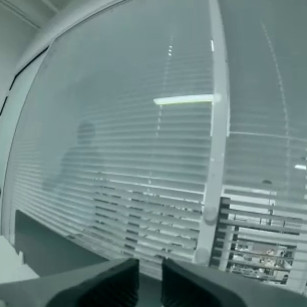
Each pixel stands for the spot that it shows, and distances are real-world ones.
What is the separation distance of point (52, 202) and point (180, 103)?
559 millimetres

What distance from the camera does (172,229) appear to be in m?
0.310

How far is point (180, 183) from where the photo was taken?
34.1cm

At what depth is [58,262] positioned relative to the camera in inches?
14.46

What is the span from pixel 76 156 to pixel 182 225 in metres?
0.421

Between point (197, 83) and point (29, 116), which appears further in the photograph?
point (29, 116)

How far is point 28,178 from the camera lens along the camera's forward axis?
0.610 meters

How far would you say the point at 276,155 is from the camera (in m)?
0.283

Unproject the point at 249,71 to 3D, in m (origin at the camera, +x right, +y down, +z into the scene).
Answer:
(0.260, -0.235, 0.370)

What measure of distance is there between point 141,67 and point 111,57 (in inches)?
7.75

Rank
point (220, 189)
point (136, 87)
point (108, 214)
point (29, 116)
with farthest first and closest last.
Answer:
1. point (29, 116)
2. point (136, 87)
3. point (108, 214)
4. point (220, 189)

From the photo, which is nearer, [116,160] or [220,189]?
[220,189]

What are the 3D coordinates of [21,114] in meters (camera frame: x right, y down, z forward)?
(-0.926, -0.318, 0.880)

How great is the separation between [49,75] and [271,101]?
1159 mm

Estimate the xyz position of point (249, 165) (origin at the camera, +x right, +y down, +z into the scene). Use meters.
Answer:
(0.209, 0.019, 0.301)

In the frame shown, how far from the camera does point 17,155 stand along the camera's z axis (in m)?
0.732

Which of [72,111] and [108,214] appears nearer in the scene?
[108,214]

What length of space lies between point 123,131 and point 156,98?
14.0cm

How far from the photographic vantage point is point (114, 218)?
1.220ft

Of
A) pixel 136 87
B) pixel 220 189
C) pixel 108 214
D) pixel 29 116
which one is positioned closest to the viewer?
pixel 220 189

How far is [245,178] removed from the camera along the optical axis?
29.4cm

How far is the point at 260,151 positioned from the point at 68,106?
2.357 ft

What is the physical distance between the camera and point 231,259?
23.8cm
